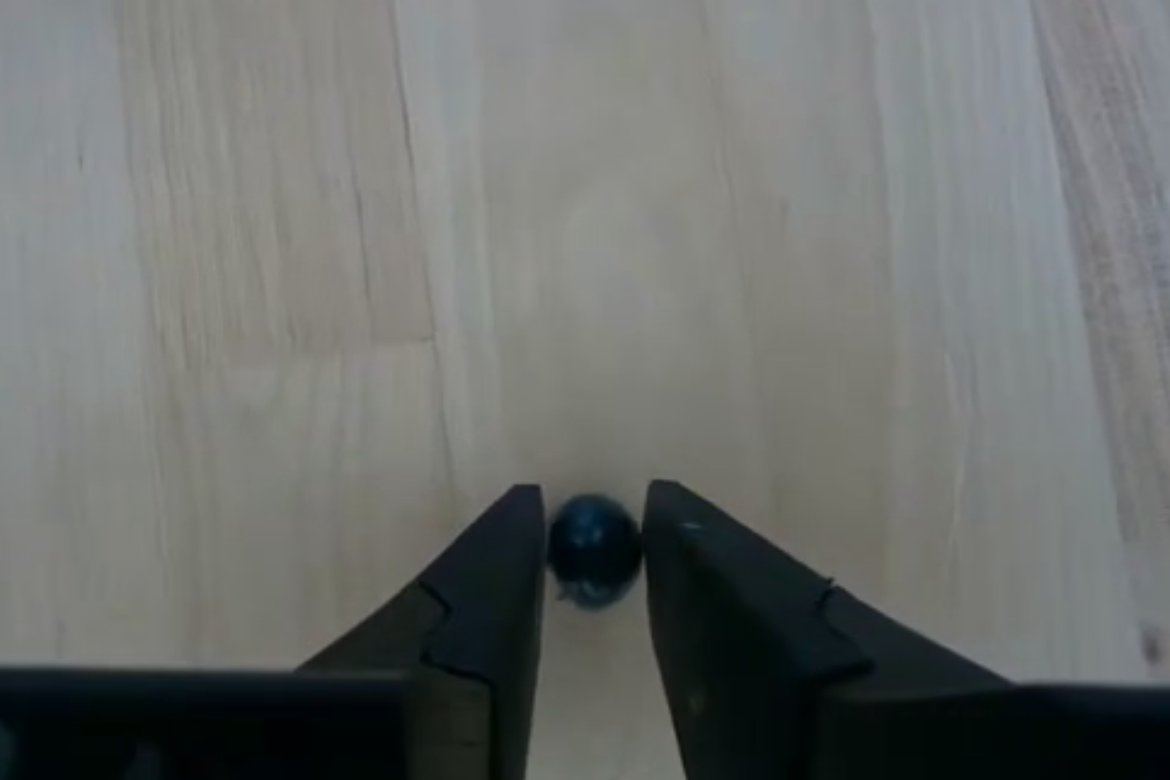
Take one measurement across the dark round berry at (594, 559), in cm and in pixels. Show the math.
Actual span ≈ 1.6 cm
Opposite edges: (594, 495), (594, 609)
Span in pixels = 609 − 495 = 114 px
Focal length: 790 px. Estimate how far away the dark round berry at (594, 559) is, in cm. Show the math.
Depth = focal length × actual span ÷ span in pixels = 790 × 1.6 ÷ 114 = 11.1 cm
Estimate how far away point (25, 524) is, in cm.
12.6
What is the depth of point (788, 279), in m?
0.121
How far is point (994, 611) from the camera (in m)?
0.116
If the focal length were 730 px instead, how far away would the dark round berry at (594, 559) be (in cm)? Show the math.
Depth = focal length × actual span ÷ span in pixels = 730 × 1.6 ÷ 114 = 10.2 cm
